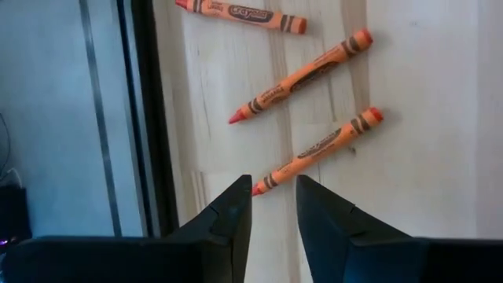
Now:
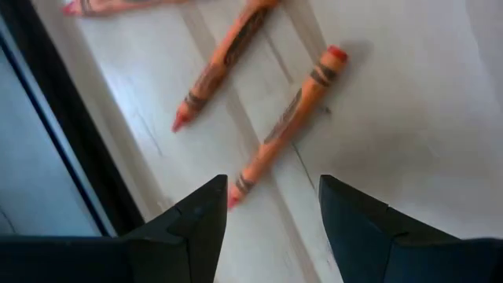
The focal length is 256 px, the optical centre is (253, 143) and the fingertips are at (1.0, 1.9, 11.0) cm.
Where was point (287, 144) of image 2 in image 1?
[314, 164]
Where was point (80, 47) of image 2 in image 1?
[176, 31]
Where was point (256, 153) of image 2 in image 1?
[288, 162]
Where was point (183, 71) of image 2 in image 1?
[253, 82]
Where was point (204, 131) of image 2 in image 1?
[253, 131]
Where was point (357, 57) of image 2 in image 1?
[389, 122]
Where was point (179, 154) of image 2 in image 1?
[225, 141]
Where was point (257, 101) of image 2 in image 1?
[303, 124]
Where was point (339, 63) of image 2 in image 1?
[375, 121]
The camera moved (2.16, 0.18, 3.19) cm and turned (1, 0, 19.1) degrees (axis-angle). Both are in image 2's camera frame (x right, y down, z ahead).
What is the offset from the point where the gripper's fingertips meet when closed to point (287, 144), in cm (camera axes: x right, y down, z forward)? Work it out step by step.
In image 1: (314, 164)
Lens distortion: small
Corrected for the turn = (314, 164) rotated by (-1, 0, -19.1) degrees = (318, 147)
Parallax in x = 318 - 287 = 31 px
Pixels from centre = 318 - 253 = 65 px
Depth = (focal length * move right - pixels from centre * move ahead) / parallax = (256 * 2.16 - 65 * 3.19) / 31 = (552.96 - 207.35) / 31 = 345.61 / 31 = 11.1 cm
Right of the camera = (x - centre x) * depth / focal length = (287 - 253) * 11.1 / 256 = 1.5 cm
Down from the camera = (y - centre y) * depth / focal length = (144 - 143) * 11.1 / 256 = 0.0 cm
From the fingertips = (right, down, depth) - fingertips = (1.5, 0.0, 11.1) - (1.0, 1.9, 11.0) = (0.5, -1.9, 0.1) cm
If I closed now, would that point be between the fingertips? maybe
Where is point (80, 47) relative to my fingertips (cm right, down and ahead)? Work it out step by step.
In image 1: (176, 31)
Lens distortion: small
Corrected for the turn = (176, 31) rotated by (-1, 0, -19.1) degrees = (145, 67)
Parallax in x = 145 - 80 = 65 px
Pixels from centre = 145 - 253 = -108 px
Depth = (focal length * move right - pixels from centre * move ahead) / parallax = (256 * 2.16 - (-108) * 3.19) / 65 = (552.96 - (-344.52)) / 65 = 897.48 / 65 = 13.8 cm
Right of the camera = (x - centre x) * depth / focal length = (80 - 253) * 13.8 / 256 = -9.3 cm
Down from the camera = (y - centre y) * depth / focal length = (47 - 143) * 13.8 / 256 = -5.2 cm
From the fingertips = (right, down, depth) - fingertips = (-9.3, -5.2, 13.8) - (1.0, 1.9, 11.0) = (-10.3, -7.1, 2.8) cm
If I closed now, would that point be between the fingertips? no
